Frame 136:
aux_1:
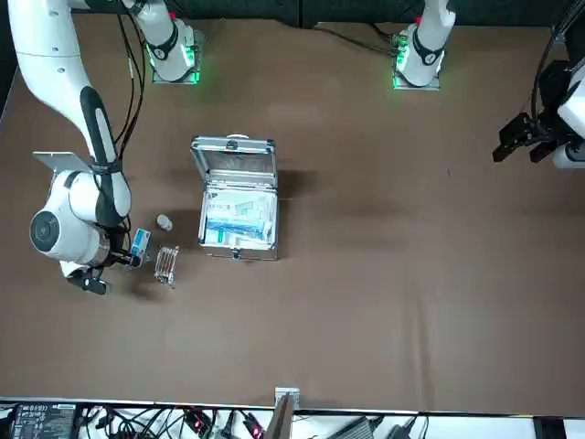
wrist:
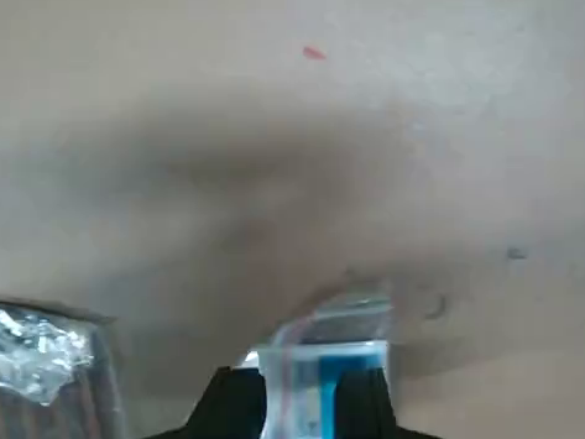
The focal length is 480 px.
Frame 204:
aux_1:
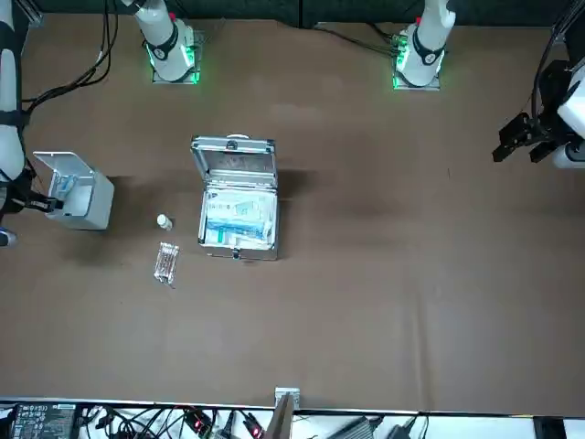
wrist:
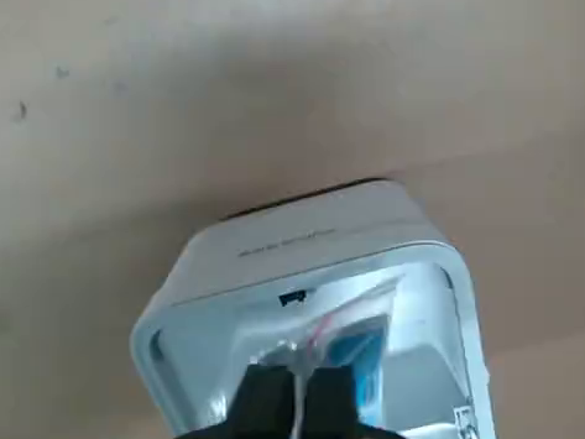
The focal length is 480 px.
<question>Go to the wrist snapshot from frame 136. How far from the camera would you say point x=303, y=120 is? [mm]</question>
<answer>167 mm</answer>
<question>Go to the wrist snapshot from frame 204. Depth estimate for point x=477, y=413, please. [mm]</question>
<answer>220 mm</answer>
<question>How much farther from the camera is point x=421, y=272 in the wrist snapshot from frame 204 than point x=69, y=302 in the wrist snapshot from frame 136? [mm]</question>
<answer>120 mm</answer>
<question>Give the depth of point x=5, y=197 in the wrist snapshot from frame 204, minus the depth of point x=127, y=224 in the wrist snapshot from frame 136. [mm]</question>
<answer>135 mm</answer>
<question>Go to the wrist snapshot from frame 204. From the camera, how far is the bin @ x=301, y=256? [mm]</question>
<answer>213 mm</answer>
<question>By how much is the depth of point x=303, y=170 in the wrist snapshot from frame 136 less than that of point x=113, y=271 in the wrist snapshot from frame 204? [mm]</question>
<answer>160 mm</answer>
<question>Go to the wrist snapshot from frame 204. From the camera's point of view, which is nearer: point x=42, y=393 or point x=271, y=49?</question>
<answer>Point x=271, y=49</answer>
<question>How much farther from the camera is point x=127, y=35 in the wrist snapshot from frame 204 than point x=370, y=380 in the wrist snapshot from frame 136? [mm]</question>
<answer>146 mm</answer>
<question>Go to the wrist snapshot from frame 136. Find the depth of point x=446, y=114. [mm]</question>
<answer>164 mm</answer>
